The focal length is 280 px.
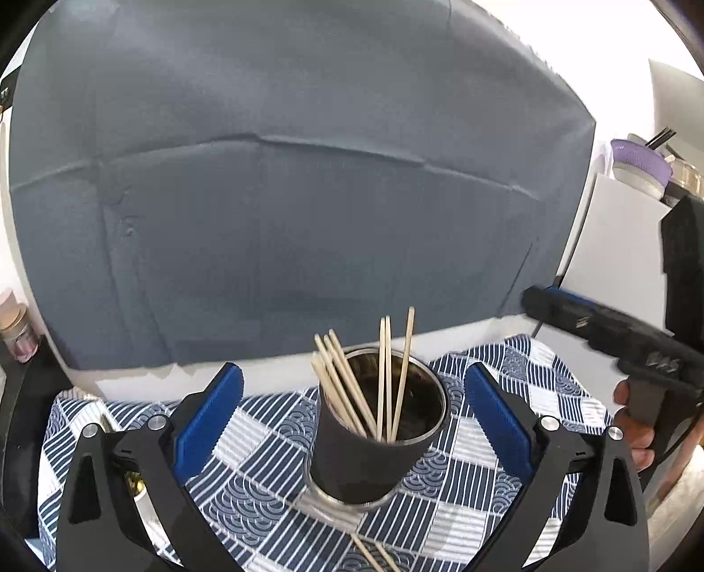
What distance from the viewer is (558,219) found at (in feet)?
1.718

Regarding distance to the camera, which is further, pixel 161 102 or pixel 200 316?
pixel 200 316

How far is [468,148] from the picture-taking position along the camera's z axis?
1.113 feet

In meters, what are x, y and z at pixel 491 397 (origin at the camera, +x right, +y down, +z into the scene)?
(0.050, 0.040, 0.083)

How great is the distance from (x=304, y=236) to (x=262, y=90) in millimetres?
179

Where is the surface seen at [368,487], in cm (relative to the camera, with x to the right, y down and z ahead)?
(1.5, 17.8, 19.5)

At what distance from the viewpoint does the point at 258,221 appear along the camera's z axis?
29.1cm

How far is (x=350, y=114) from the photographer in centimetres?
26.3

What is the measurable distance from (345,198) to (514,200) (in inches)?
13.16

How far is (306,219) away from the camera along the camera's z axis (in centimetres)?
31.2

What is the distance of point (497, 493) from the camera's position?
24.4 centimetres

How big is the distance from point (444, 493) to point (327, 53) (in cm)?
52.2

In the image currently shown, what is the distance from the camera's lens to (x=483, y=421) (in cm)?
8.6

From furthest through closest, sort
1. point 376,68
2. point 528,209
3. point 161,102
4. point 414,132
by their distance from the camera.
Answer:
1. point 528,209
2. point 414,132
3. point 376,68
4. point 161,102

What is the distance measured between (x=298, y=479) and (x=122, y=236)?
13.57 inches

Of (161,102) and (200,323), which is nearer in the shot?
(161,102)

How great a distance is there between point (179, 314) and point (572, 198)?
863 millimetres

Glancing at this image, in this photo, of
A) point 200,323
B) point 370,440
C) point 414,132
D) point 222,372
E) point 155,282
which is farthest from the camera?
point 200,323

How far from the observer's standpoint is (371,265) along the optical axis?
382 millimetres

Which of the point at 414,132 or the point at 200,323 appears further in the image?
the point at 200,323

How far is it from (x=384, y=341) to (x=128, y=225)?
30.4cm

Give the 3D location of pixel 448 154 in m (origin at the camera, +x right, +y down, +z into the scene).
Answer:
(0.133, -0.183, 0.333)

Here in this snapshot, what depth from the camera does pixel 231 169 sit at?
25.0 centimetres
